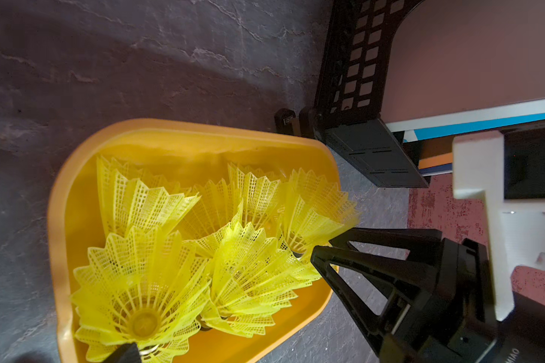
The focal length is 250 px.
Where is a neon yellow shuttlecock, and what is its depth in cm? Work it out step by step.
Location: (141, 297)
Edges: (77, 280), (198, 315)
Size in pixels = √((198 - 77)² + (315 - 280)²) = 126 px
True size ≈ 6.2 cm
Depth = focal length · true size / size in pixels = 250 · 6.2 / 126 = 12.3 cm
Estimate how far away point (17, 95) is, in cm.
14.2
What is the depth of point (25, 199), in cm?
14.7
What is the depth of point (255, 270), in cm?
18.5
